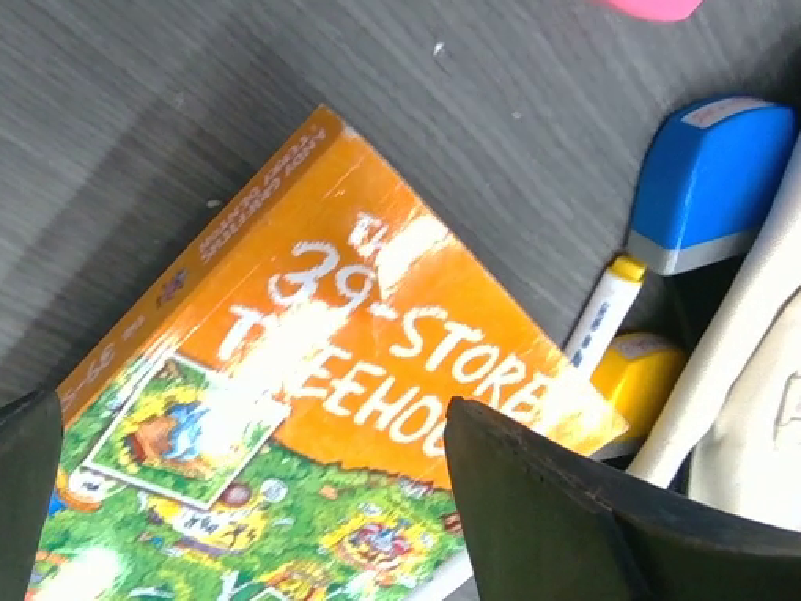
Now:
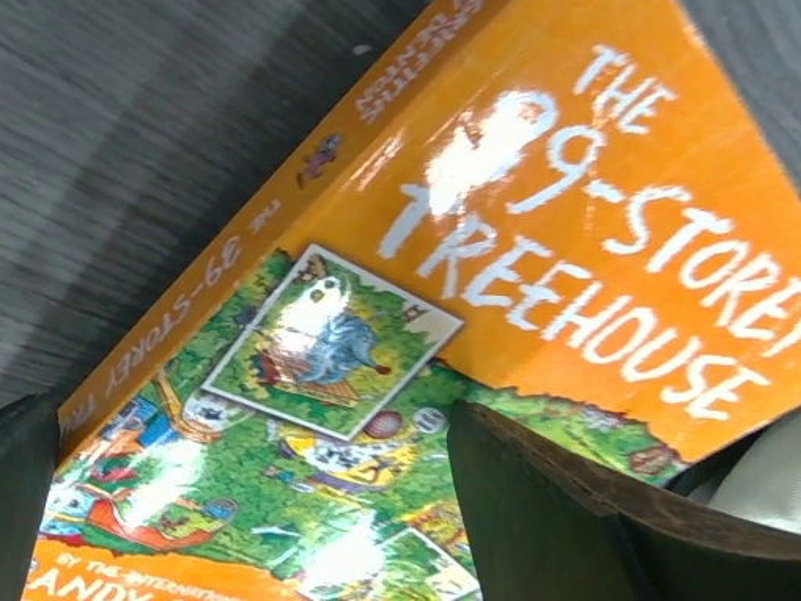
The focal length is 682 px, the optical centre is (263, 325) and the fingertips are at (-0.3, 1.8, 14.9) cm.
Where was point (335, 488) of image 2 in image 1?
[200, 552]
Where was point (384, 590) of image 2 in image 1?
out of view
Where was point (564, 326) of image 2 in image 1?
[370, 412]
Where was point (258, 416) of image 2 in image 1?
[130, 488]
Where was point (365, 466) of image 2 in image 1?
[224, 532]
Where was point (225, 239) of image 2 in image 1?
[104, 346]
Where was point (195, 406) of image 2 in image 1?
[78, 480]
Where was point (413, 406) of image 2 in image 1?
[258, 479]
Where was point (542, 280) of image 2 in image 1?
[347, 376]
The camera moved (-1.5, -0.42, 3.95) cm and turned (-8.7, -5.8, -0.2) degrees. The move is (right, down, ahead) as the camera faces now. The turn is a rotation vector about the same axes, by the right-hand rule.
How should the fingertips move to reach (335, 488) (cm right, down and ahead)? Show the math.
In image 1: (200, 552)
Lens distortion: small
Without the rotation = (200, 552) rotated by (8.7, 5.8, 0.2) degrees = (270, 441)
Parallax in x = 270 - 335 = -65 px
Pixels from centre = 270 - 263 = 7 px
Depth = (focal length × move right - pixels from centre × move ahead) / parallax = (682 × (-1.5) - 7 × 3.95) / (-65) = (-1023 - 27.65) / (-65) = -1050.65 / (-65) = 16.2 cm
Right of the camera = (x - centre x) × depth / focal length = (335 - 263) × 16.2 / 682 = 1.7 cm
Down from the camera = (y - centre y) × depth / focal length = (488 - 325) × 16.2 / 682 = 3.9 cm
From the fingertips = (right, down, depth) - fingertips = (1.7, 3.9, 16.2) - (-0.3, 1.8, 14.9) = (2.0, 2.1, 1.3) cm
Between the fingers? no
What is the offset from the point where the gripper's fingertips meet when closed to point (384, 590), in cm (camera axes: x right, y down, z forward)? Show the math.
In image 1: out of view, so can't triangulate
Depth by eye ≈ 19.2 cm
Right of the camera = (x - centre x) × depth / focal length = (384 - 263) × 19.2 / 682 = 3.4 cm
Down from the camera = (y - centre y) × depth / focal length = (590 - 325) × 19.2 / 682 = 7.5 cm
From the fingertips = (right, down, depth) - fingertips = (3.4, 7.5, 19.2) - (-0.3, 1.8, 14.9) = (3.7, 5.7, 4.3) cm
Between the fingers? no
